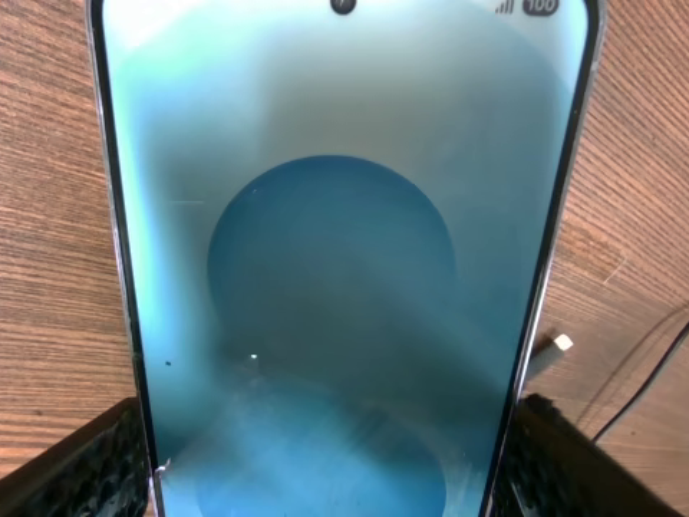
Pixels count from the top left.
Determine the additional camera distance of the spot at column 89, row 323 over the spot at column 398, row 66. Measure in millimeters. Number only.
68

Estimate how far from the lens the spot at column 78, row 206 is. Measure in millimeters. Number only.
116

Out of the spot at column 238, row 190 and the spot at column 72, row 53, which is closer in?
spot at column 238, row 190

How far into the scene is the spot at column 510, row 35, counting from the camera, in millimeters? Number only.
66

Quick check: how far is the spot at column 510, row 35 from the spot at column 78, row 206, in millimeters? Number only.
106

